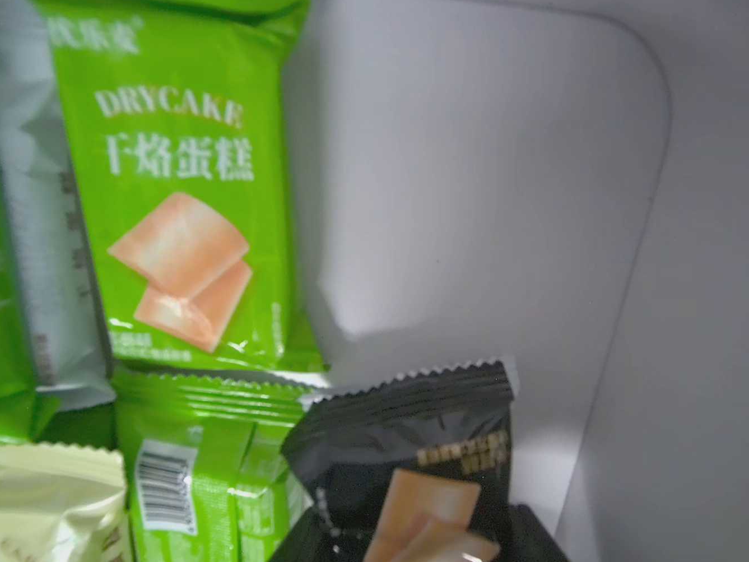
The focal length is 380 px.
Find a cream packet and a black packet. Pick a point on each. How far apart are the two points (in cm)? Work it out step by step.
Cream packet: pixel (10, 516), depth ≈ 8.2 cm
Black packet: pixel (425, 425), depth ≈ 8.2 cm
Offset across the image ≈ 9.3 cm
Depth offset = 8.2 - 8.2 = 0.0 cm
Total distance = sqrt(offset across the image^2 + depth offset^2) = sqrt(9.3^2 + 0.0^2) = 9.3 cm
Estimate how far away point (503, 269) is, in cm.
9.5
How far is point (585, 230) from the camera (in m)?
0.091
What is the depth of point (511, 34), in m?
0.079
